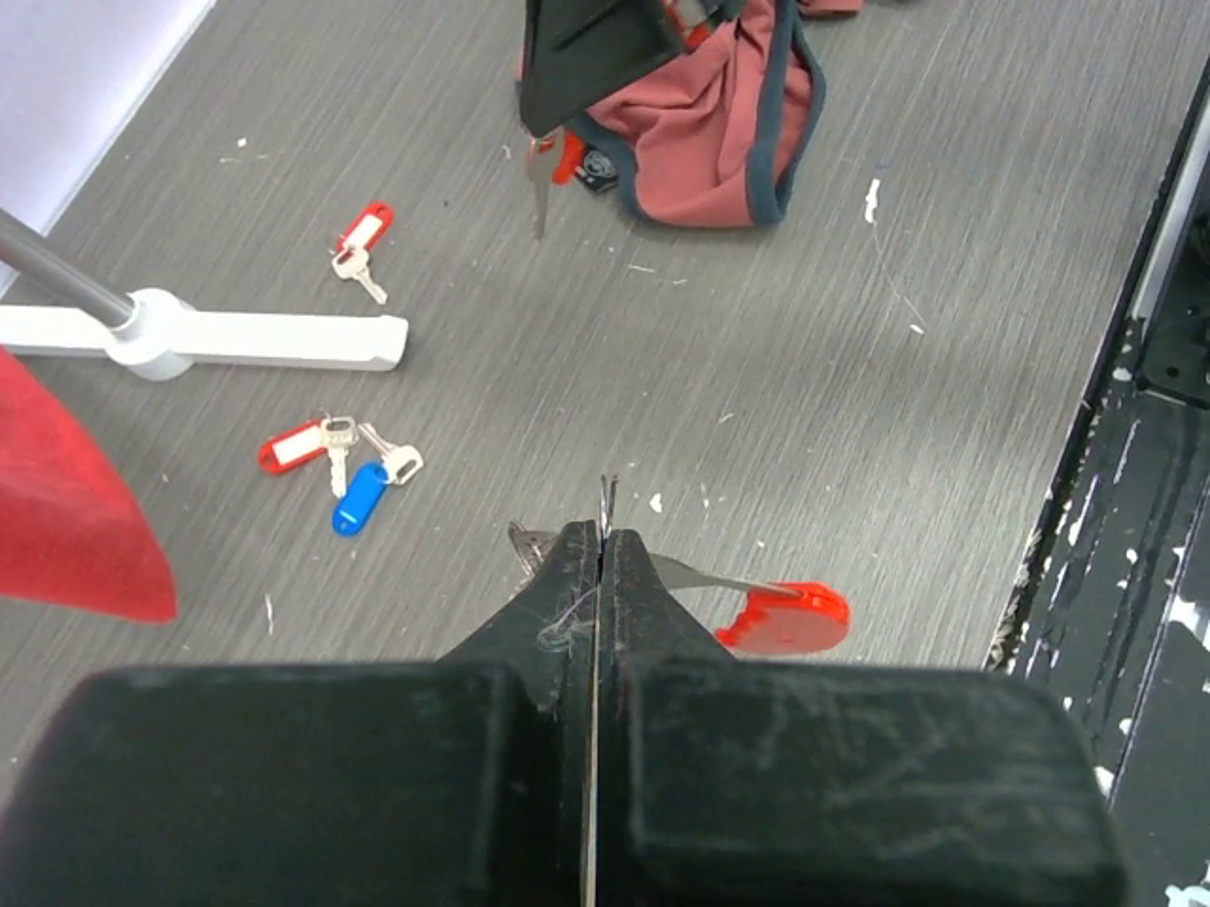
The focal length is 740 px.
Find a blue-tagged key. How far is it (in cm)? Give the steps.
Pixel: (371, 480)
Endpoints: (340, 533), (380, 464)
Size in pixels = √((380 − 340)² + (533 − 464)²) = 80 px
Actual size ≈ 4.7 cm
Distance = focal length × actual size / size in pixels = 740 × 4.7 / 80 = 43.5 cm
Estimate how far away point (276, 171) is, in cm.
53.8
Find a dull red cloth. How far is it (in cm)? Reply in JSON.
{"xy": [78, 543], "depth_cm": 28.3}
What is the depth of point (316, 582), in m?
0.44
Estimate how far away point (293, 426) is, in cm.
47.5
